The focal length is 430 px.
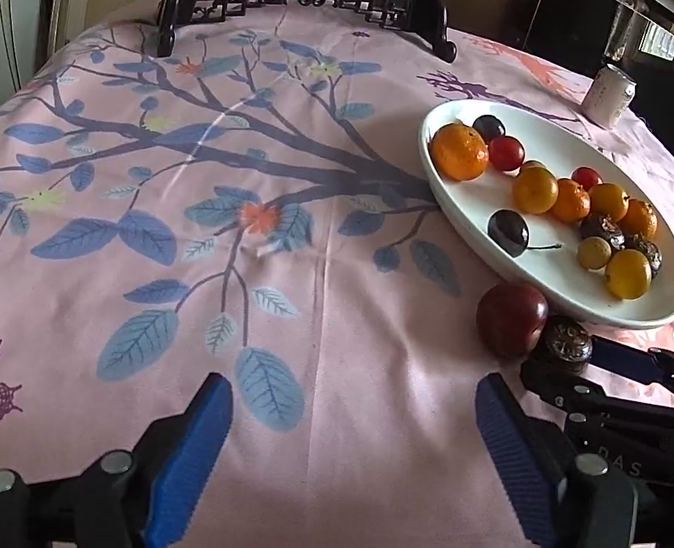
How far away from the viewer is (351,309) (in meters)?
0.220

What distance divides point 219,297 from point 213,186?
8.9cm

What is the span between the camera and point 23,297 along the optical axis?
18.1 cm

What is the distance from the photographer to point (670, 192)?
0.429m

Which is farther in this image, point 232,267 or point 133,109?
point 133,109

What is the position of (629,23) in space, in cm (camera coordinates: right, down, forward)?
(89.9, -77.4, 92.2)

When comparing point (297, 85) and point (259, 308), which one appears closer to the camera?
point (259, 308)

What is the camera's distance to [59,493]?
6.9 cm

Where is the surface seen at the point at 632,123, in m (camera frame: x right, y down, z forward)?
(0.504, -0.257, 0.570)

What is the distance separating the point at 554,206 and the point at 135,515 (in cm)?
32.8

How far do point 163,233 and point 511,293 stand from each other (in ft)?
0.633

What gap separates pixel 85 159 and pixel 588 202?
15.14 inches

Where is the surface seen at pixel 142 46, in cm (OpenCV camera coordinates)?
(-22.0, -25.1, 39.2)

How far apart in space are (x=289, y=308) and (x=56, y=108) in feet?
0.917

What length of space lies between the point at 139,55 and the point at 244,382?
38.2 cm

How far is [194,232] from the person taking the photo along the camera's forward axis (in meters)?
0.235

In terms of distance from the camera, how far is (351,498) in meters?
0.158

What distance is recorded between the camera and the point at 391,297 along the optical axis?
0.752 ft

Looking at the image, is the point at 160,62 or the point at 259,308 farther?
the point at 160,62

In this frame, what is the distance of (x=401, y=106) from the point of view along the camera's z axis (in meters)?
0.377

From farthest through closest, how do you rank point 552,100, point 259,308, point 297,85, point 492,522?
point 552,100 > point 297,85 > point 259,308 > point 492,522

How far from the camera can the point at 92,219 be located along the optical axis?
0.225 m

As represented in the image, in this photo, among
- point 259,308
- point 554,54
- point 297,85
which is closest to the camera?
point 259,308
